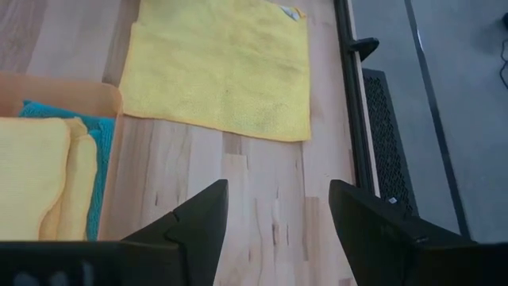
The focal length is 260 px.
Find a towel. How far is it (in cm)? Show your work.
Location: (216, 75)
Opposite edges: (130, 46), (309, 77)
Apparent span = √((309 - 130)² + (77 - 46)²) = 182 px
True span ≈ 30.0 cm
Depth = focal length · true span / apparent span = 260 · 30.0 / 182 = 42.9 cm
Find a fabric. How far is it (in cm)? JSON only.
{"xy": [34, 139], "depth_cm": 28.0}
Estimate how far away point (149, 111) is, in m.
0.365
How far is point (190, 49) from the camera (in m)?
0.415
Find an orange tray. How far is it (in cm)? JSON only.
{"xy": [90, 98], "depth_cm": 30.5}
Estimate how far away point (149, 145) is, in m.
0.351
